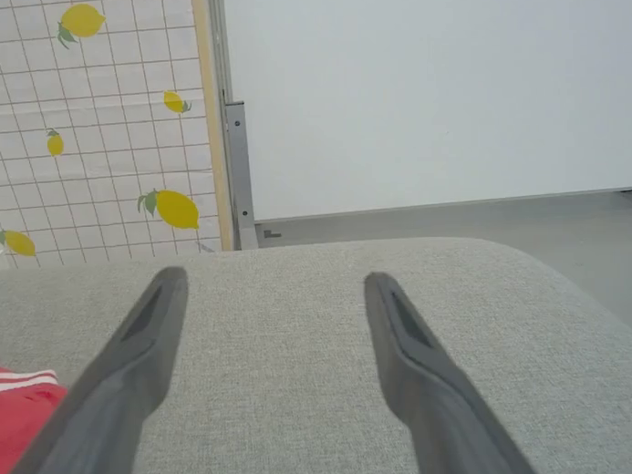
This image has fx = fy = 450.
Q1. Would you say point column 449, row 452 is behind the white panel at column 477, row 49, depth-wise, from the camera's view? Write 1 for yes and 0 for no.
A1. 0

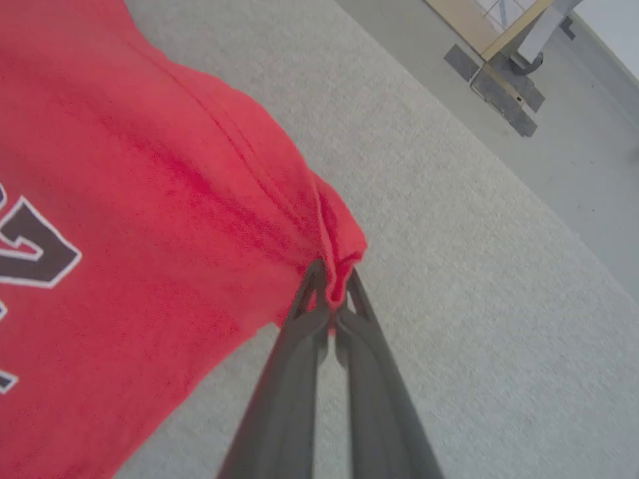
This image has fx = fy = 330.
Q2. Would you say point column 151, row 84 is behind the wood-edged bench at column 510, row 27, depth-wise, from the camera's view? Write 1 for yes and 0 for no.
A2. 0

